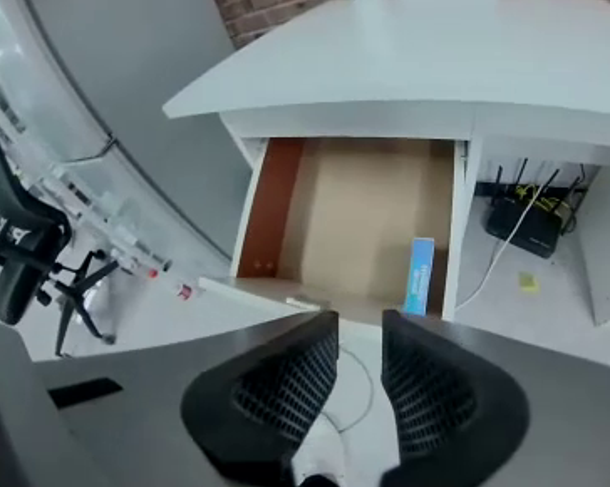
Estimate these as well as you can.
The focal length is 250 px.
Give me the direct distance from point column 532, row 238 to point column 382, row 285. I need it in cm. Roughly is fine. 77 centimetres.
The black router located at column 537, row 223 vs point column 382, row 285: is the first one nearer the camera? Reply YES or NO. NO.
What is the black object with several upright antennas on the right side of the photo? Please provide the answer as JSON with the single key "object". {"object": "router"}
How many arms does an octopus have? Eight arms
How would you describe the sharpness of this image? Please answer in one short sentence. The image is somewhat soft and blurry, with little fine detail.
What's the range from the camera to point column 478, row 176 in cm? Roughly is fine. 82 centimetres.
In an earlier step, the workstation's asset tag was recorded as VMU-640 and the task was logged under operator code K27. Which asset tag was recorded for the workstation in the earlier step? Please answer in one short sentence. The recorded asset tag was VMU-640.
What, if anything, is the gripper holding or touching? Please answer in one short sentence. The gripper does not appear to be holding anything between its fingers.
